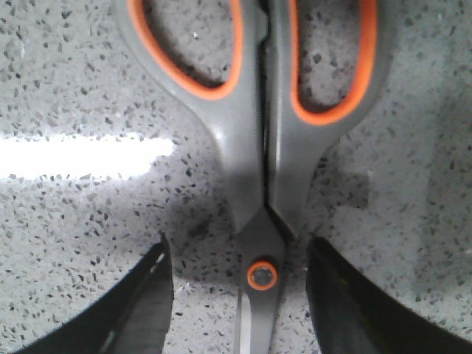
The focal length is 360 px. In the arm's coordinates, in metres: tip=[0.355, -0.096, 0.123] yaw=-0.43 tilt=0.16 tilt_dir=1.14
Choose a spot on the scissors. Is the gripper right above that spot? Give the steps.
Scissors: at (271, 145)
Spot straight below the gripper: (240, 256)
Error right in the picture ~ 0.011 m
Error up in the picture ~ 0.039 m
Picture right, in the arm's axes = (cos(yaw), sin(yaw)) = (cos(-0.43), sin(-0.43)) = (0.909, -0.417)
Picture up, in the arm's axes = (-sin(yaw), cos(yaw)) = (0.417, 0.909)
Move = error right * picture right + error up * picture up = 0.011 * (0.909, -0.417) + 0.039 * (0.417, 0.909) = (0.026, 0.031) m
Target = tip + move = (0.355, -0.096) + (0.026, 0.031) = (0.381, -0.065) m
Distance to move = sqrt(0.026**2 + 0.031**2) = 0.040 m
Lined up (within 0.02 m)? 0.040 >= 0.02, so no
